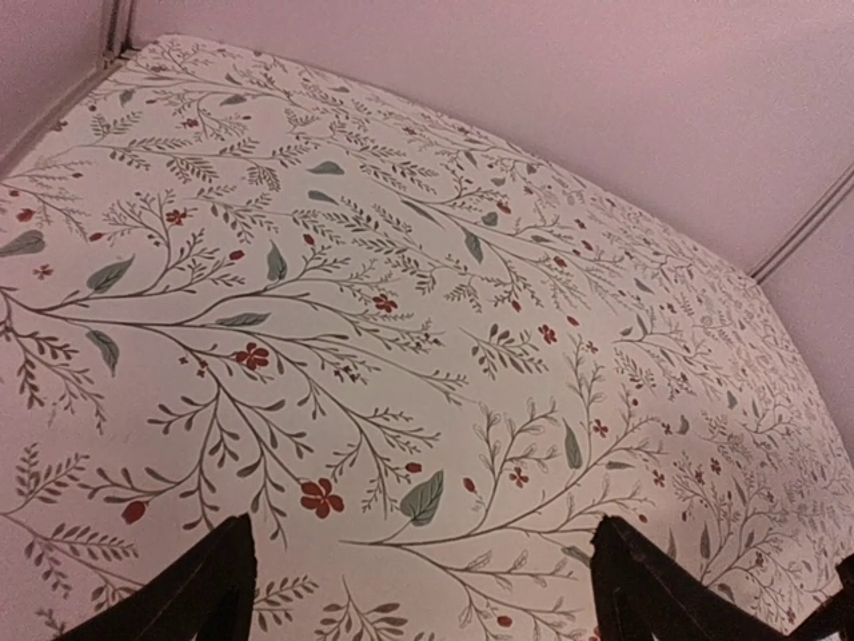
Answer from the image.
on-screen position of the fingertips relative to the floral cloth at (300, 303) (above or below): Below.
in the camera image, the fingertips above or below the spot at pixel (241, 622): Above.
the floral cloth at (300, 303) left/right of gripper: Left.
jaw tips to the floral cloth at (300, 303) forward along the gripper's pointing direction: 16.1cm.
